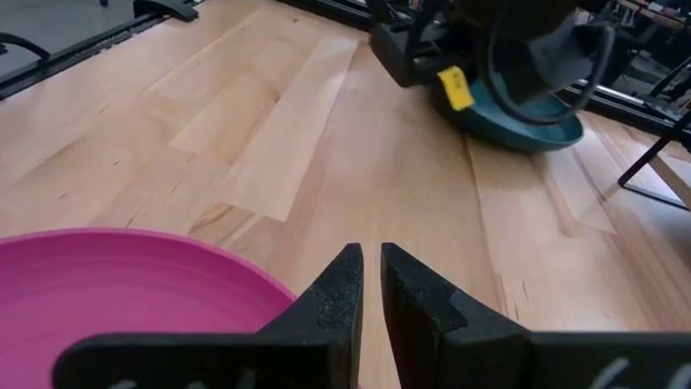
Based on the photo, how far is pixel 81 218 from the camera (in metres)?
0.18

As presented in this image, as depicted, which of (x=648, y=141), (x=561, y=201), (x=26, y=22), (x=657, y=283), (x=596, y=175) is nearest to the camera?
(x=657, y=283)

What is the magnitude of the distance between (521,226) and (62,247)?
0.29 meters

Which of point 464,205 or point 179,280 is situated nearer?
point 179,280

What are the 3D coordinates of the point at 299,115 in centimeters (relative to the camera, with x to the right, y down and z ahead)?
(-4.0, -6.8, 30.8)

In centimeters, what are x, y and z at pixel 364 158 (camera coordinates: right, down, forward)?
(1.5, -2.9, 28.8)

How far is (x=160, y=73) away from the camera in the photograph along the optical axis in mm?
294

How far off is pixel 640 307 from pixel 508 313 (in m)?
0.12

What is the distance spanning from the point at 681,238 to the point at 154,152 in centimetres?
46.2

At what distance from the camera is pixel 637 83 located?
11.004 ft

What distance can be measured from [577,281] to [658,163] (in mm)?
201

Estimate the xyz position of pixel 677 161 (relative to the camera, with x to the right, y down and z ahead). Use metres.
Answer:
(0.333, -0.033, 0.363)

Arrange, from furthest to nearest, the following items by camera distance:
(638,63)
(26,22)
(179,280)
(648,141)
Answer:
1. (638,63)
2. (26,22)
3. (648,141)
4. (179,280)

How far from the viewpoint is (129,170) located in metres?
0.21

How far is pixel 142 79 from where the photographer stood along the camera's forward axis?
0.28m

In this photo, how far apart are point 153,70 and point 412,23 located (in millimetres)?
212

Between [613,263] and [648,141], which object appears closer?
[613,263]

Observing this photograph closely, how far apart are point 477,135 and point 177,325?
33.2cm

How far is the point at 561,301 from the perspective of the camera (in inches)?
9.25

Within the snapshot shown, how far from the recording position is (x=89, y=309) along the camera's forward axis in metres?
0.14

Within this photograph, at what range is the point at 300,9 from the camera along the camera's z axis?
50.8 centimetres

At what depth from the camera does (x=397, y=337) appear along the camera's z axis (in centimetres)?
8.9

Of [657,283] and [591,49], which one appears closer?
[591,49]
